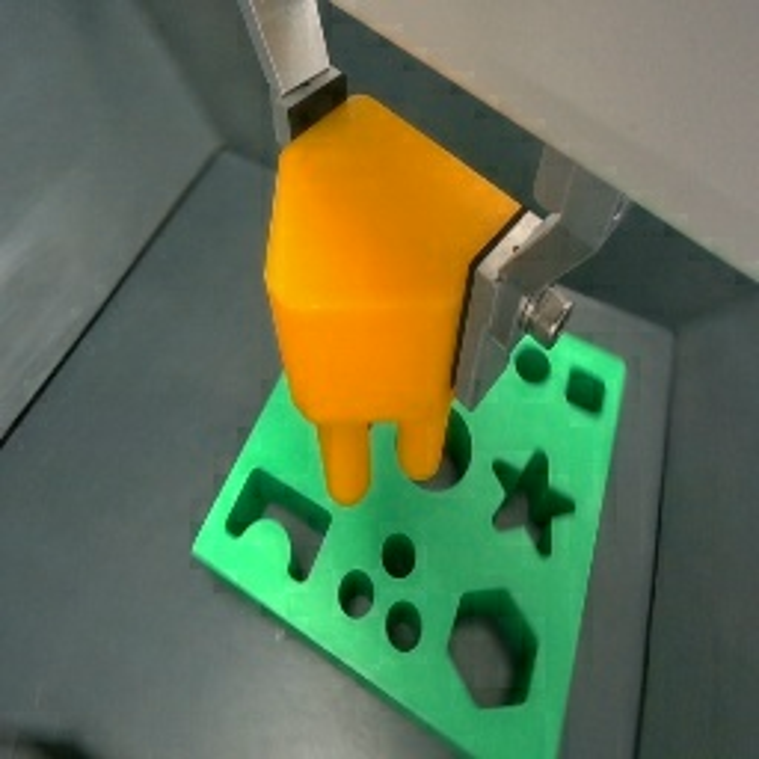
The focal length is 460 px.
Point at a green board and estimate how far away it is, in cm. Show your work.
Pixel: (398, 582)
Opposite edges: (222, 492), (592, 558)
Apparent size = √((592 − 222)² + (558 − 492)²) = 376 px
True size ≈ 23.9 cm
Depth = focal length × true size / apparent size = 460 × 23.9 / 376 = 29.2 cm
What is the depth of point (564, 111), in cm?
5.8
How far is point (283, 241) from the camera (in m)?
0.117
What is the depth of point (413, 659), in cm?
26.4
